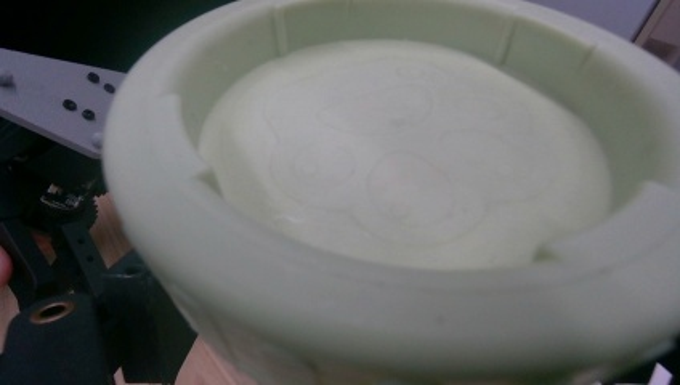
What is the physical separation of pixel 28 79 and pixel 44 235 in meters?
0.073

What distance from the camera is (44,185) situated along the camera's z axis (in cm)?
16.6

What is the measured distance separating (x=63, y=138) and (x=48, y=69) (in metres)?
0.036

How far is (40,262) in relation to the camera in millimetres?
154

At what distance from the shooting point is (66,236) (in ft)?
0.547

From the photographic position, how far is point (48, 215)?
16.6 centimetres

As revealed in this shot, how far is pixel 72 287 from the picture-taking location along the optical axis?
0.166 m

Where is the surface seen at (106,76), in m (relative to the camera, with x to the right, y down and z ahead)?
(-0.109, -0.054, 0.162)

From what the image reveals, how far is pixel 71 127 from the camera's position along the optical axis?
140 millimetres

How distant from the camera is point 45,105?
13.8 cm

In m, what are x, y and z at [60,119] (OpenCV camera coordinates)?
(-0.112, -0.029, 0.138)

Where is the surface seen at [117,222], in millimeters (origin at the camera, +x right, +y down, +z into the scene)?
(-167, 23, 261)

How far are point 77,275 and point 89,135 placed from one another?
0.072 metres

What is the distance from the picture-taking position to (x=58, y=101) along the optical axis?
5.58 inches

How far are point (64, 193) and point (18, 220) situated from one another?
0.070ft

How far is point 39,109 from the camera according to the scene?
136 mm
